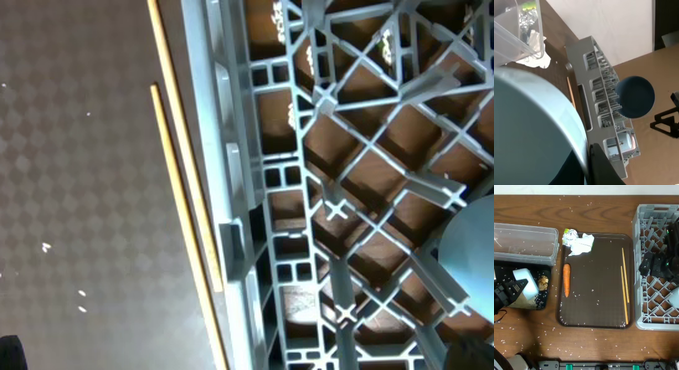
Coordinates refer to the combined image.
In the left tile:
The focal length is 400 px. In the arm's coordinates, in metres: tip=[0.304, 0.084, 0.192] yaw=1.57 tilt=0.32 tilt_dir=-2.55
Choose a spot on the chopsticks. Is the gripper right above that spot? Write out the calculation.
Chopsticks: pixel (177, 189)
Spot straight below the gripper: (290, 227)
Offset right in the image ≈ -0.083 m
Offset up in the image ≈ 0.024 m
Image right, in the arm's axes = (cos(yaw), sin(yaw)) = (cos(1.57), sin(1.57)) = (0.001, 1.000)
Image up, in the arm's axes = (-sin(yaw), cos(yaw)) = (-1.000, 0.001)
Move = offset right * image right + offset up * image up = -0.083 * (0.001, 1.000) + 0.024 * (-1.000, 0.001) = (-0.024, -0.083) m
New position = tip + move = (0.304, 0.084) + (-0.024, -0.083) = (0.280, 0.001) m
Length of the move = sqrt((-0.024)^2 + (-0.083)^2) = 0.086 m
Lined up (within 0.02 m)? 0.086 >= 0.02, so no
